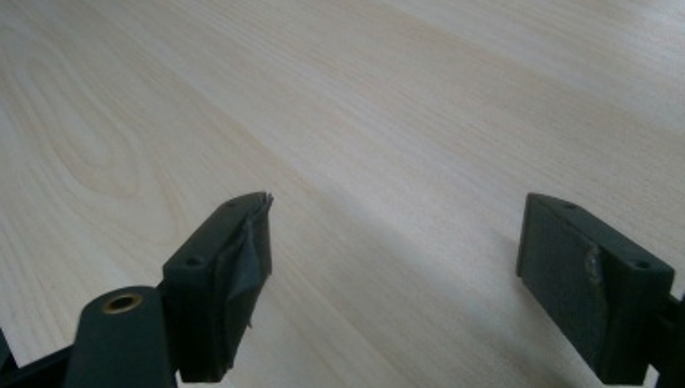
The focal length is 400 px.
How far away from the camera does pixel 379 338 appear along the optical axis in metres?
0.11

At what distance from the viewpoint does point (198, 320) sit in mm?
65

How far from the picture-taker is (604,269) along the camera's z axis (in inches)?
2.67

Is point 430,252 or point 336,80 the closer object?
point 430,252

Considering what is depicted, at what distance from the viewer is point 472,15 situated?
0.15m

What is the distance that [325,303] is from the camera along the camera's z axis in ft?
0.39

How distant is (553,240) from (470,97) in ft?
0.24

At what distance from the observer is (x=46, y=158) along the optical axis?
0.18 meters

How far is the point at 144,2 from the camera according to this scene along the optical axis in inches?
8.43

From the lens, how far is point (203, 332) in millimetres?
66

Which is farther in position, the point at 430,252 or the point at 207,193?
the point at 207,193

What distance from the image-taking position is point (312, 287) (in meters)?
0.12

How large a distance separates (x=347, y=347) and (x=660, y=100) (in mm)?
125

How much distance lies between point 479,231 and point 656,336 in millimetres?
57

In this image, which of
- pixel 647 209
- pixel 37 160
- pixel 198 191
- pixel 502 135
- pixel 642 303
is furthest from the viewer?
pixel 37 160

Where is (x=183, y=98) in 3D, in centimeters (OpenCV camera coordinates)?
(-6.9, -4.2, 17.4)

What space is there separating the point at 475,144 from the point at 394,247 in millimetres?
45

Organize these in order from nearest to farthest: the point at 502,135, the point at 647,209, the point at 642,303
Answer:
the point at 642,303 < the point at 647,209 < the point at 502,135

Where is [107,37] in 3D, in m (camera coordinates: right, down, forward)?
(-0.122, -0.082, 0.208)

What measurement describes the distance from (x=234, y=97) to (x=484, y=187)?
108 millimetres

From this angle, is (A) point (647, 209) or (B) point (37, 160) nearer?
(A) point (647, 209)

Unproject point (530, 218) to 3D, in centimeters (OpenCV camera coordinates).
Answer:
(4.3, 0.6, 8.8)

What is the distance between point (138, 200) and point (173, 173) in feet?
0.05
